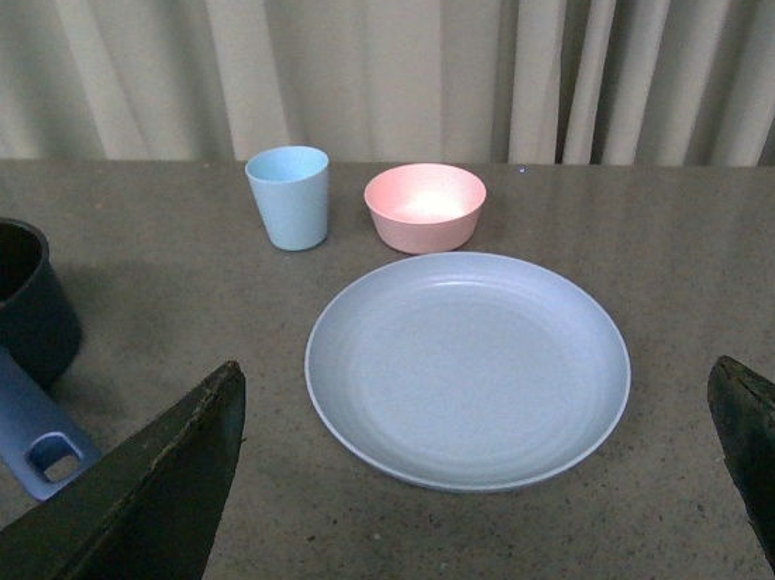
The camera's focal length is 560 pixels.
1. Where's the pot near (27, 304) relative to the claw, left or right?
Should be left.
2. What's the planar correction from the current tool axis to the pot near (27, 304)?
The gripper should go 0.286 meters left and 0.156 meters down.
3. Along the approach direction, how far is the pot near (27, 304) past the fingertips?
Roughly 0.237 meters.
